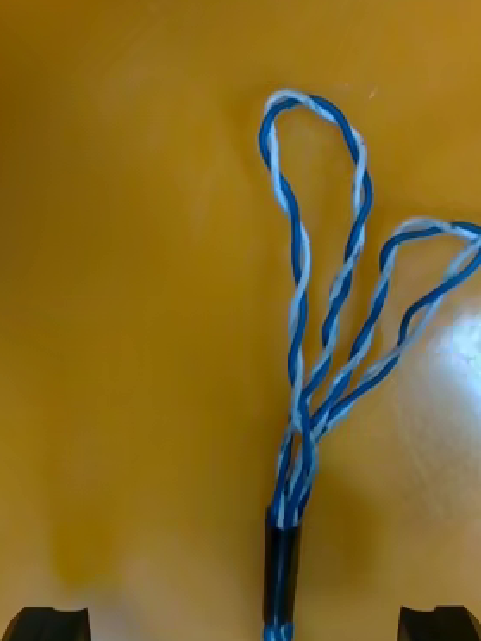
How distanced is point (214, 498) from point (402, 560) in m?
0.03

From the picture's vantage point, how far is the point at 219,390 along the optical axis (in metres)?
0.11

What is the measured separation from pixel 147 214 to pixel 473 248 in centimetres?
4.9

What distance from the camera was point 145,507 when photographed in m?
0.11

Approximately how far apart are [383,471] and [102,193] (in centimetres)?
6.2

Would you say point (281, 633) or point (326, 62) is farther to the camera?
point (281, 633)

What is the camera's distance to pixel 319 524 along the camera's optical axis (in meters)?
0.11

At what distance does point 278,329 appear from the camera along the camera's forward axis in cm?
10.3

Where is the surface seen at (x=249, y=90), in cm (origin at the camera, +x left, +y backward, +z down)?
(-0.1, -9.3, -3.2)

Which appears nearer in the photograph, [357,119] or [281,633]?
[357,119]

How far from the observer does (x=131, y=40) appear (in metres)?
0.09

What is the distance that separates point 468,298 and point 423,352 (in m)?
0.01

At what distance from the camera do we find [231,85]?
9.3cm

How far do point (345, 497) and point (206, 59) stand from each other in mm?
71

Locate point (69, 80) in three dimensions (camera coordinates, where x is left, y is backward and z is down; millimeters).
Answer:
(23, -91, -33)

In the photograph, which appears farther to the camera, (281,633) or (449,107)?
(281,633)

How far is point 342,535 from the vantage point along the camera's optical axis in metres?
0.11

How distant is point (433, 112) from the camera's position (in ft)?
0.32

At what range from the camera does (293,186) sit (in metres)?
0.10

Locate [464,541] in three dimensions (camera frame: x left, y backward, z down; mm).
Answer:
(-38, -117, 38)

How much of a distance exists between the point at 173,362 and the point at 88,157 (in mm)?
33
